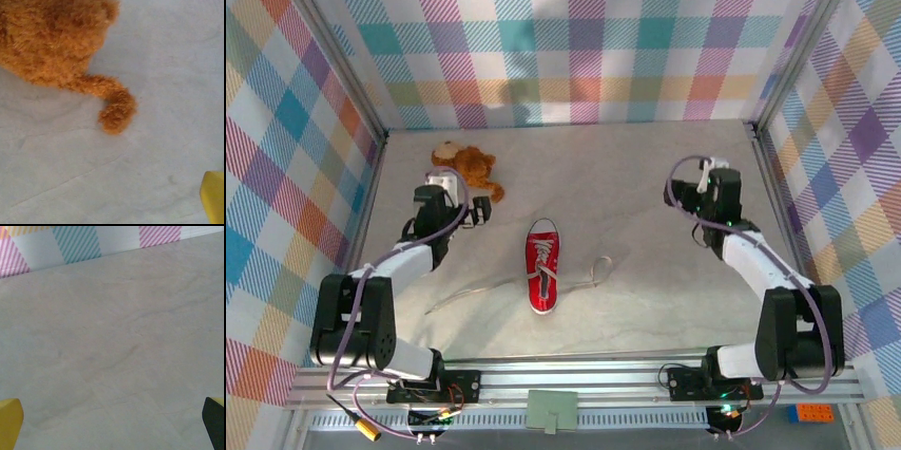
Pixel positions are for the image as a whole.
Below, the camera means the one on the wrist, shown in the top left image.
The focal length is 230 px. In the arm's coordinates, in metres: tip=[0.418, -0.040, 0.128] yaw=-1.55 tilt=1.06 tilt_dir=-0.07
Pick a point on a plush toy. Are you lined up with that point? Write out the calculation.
Plush toy: at (32, 31)
Spot straight below the gripper: (61, 219)
Error right in the image ≈ -0.033 m
Error up in the image ≈ 0.122 m
Image right, in the arm's axes = (cos(yaw), sin(yaw)) = (cos(-1.55), sin(-1.55)) = (0.021, -1.000)
Image up, in the arm's axes = (-sin(yaw), cos(yaw)) = (1.000, 0.021)
Move = error right × image right + error up × image up = -0.033 × (0.021, -1.000) + 0.122 × (1.000, 0.021) = (0.121, 0.036) m
New position = tip + move = (0.418, -0.040) + (0.121, 0.036) = (0.539, -0.004) m
Distance to move = √(0.121² + 0.036²) = 0.126 m
Lined up (within 0.02 m)? 0.126 ≥ 0.02, so no
